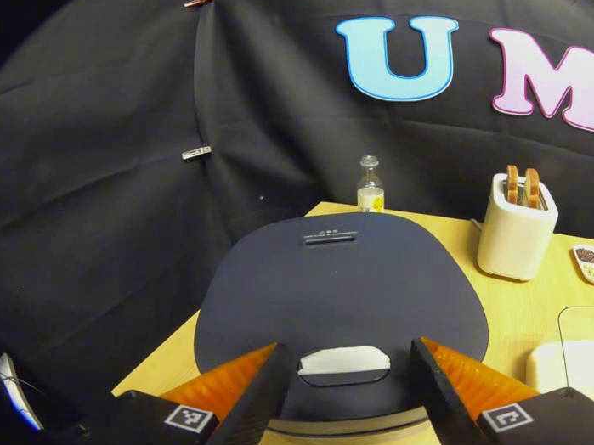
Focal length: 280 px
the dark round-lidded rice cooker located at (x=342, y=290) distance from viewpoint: 19.4 centimeters
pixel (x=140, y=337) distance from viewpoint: 68.6 centimeters
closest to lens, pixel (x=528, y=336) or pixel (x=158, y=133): Pixel (x=528, y=336)
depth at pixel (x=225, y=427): 6.5 centimeters
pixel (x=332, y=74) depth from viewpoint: 62.9 centimeters
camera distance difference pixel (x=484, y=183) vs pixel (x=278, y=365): 43.4 centimeters
